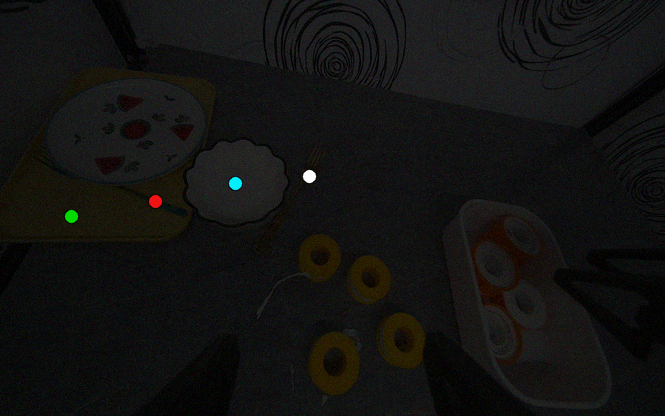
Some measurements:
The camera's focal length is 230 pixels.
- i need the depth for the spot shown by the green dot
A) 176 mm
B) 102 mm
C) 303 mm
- C
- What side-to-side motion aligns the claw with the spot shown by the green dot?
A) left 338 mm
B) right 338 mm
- A
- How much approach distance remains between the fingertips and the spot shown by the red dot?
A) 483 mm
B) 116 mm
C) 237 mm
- C
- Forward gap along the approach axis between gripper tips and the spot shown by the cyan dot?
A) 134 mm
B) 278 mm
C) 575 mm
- B
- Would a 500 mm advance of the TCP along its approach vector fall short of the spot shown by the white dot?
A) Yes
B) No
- B
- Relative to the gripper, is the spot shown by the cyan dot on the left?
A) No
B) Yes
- B
